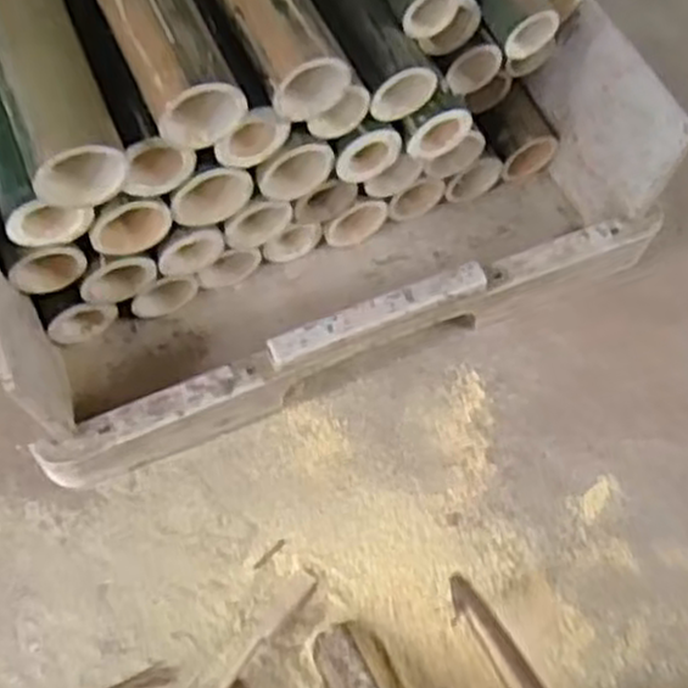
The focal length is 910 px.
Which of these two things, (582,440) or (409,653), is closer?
(409,653)

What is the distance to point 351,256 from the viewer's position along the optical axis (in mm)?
896

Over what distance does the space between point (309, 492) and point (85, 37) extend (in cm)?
41.2

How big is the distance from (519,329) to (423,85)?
0.844ft

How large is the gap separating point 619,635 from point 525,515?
4.81 inches

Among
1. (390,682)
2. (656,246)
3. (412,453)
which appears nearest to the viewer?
(390,682)

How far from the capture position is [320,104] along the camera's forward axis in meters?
0.70

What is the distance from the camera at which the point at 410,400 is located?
33.23 inches

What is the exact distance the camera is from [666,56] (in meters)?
1.07

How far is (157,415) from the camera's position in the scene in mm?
755

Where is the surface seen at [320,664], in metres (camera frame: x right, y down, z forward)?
(-0.018, 0.255, 0.732)

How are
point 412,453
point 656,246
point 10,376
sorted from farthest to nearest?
1. point 656,246
2. point 412,453
3. point 10,376

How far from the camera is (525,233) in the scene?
91.8 cm

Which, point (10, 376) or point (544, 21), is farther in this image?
point (544, 21)

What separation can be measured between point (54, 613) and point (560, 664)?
0.41 metres

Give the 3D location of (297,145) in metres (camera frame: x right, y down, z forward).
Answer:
(-0.037, -0.161, 0.741)

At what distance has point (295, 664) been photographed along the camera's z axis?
731 mm

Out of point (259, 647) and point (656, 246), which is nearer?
point (259, 647)

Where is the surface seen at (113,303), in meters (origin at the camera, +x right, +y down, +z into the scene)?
(-0.206, -0.036, 0.821)

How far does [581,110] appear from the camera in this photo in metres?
0.89

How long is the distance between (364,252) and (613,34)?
0.999 feet

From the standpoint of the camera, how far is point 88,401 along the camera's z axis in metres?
0.83

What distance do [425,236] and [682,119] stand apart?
26.8 centimetres
